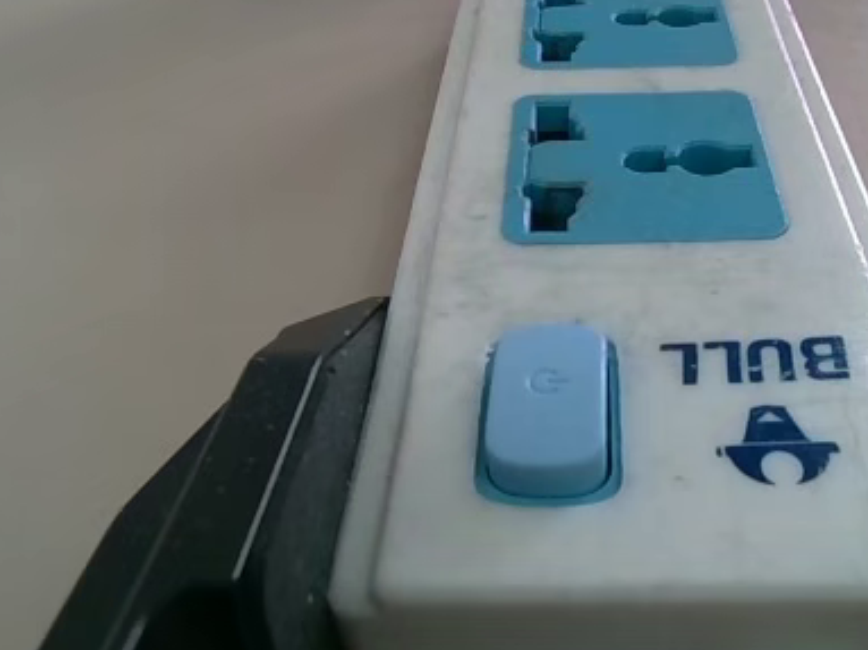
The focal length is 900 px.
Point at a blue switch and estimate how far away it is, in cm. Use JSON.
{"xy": [549, 399], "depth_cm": 7.8}
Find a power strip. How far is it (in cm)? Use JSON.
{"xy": [671, 517], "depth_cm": 7.2}
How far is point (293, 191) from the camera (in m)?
0.158
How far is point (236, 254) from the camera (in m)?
0.146
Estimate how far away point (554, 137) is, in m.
0.126
